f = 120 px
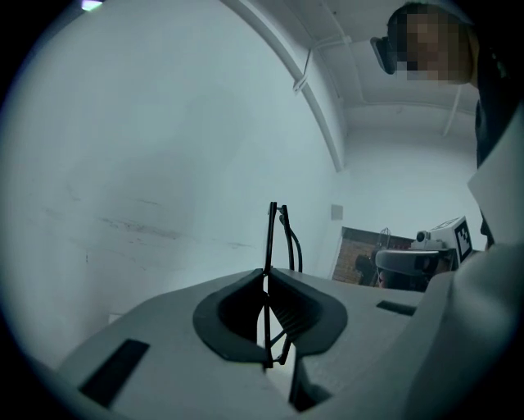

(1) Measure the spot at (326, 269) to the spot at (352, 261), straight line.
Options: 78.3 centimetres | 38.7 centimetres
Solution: 38.7 centimetres
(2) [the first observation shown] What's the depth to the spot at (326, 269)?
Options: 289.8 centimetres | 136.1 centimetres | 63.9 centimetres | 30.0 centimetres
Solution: 136.1 centimetres
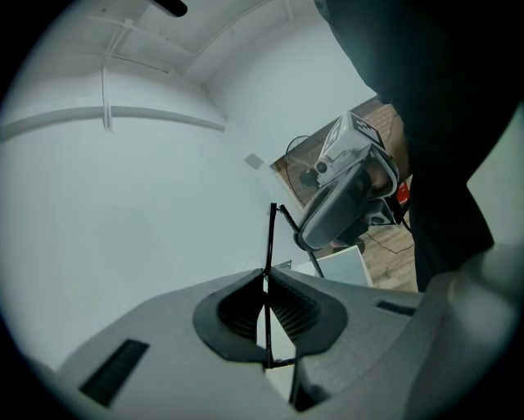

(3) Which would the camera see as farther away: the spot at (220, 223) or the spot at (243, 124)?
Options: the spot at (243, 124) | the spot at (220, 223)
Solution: the spot at (243, 124)
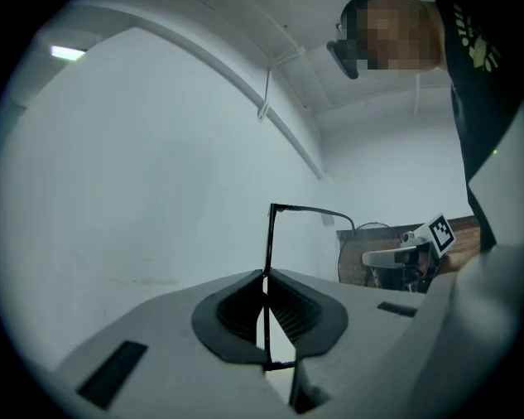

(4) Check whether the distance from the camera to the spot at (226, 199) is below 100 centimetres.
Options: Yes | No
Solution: Yes
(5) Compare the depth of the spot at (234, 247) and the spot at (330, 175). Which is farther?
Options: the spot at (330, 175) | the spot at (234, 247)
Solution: the spot at (330, 175)
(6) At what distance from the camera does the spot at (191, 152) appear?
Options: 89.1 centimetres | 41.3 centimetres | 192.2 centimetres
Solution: 41.3 centimetres
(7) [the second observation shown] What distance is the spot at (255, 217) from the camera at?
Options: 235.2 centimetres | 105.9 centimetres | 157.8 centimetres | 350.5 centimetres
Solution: 105.9 centimetres
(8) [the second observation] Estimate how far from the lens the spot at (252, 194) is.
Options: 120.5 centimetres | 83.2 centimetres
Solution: 120.5 centimetres
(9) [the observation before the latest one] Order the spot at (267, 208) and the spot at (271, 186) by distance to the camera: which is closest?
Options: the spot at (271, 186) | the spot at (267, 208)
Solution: the spot at (267, 208)
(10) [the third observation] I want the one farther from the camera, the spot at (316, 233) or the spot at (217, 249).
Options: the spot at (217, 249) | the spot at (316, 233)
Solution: the spot at (316, 233)
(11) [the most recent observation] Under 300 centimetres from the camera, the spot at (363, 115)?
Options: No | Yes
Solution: Yes
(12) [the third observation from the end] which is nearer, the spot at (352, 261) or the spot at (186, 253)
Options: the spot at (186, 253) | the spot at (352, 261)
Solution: the spot at (186, 253)
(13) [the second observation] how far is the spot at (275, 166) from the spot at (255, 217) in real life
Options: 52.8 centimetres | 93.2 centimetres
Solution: 93.2 centimetres
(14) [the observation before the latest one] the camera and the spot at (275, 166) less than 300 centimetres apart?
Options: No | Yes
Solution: Yes
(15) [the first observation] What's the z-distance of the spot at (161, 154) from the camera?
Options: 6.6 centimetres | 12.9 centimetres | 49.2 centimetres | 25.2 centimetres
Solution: 25.2 centimetres
